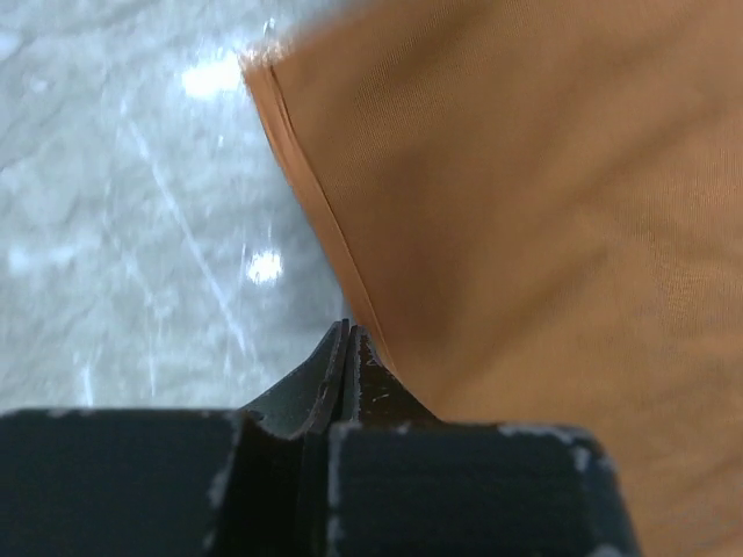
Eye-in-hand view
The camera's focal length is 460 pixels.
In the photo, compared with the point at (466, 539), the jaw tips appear higher.
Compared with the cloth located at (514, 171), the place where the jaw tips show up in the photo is lower.
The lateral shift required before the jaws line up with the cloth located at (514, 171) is 2 inches right.
